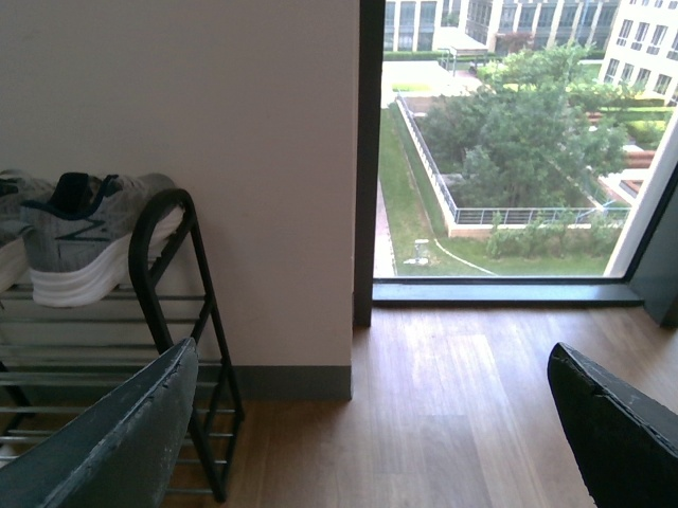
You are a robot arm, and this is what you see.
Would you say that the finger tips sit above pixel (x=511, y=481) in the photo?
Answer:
Yes
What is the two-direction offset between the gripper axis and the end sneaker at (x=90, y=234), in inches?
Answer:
Left by 10.6 inches / down by 5.0 inches
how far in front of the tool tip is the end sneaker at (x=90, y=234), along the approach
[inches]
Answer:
12.4 inches
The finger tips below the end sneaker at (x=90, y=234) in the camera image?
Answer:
Yes
